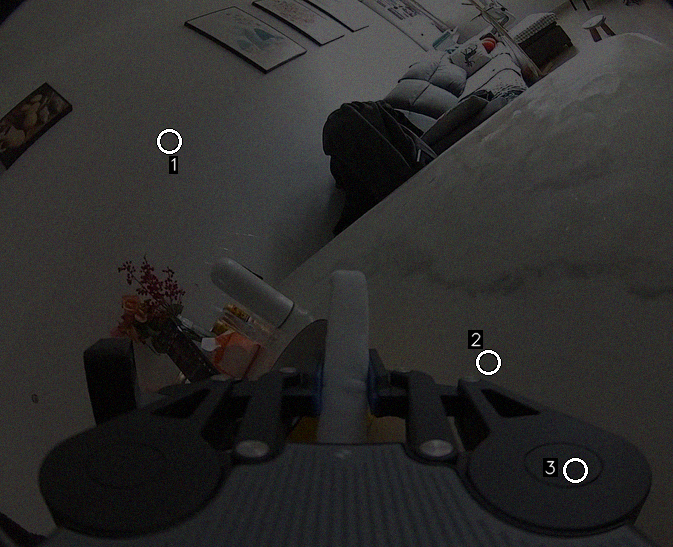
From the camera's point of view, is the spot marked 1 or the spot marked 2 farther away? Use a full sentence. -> Out of the spot marked 2 and the spot marked 1, the one further from the camera is the spot marked 1.
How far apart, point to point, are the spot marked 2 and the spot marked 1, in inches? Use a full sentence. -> As the crow flies, the spot marked 2 to the spot marked 1 is 52.8 in.
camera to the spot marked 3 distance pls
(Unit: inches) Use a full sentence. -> From the viewpoint of this photo, the spot marked 3 is 1.6 in away.
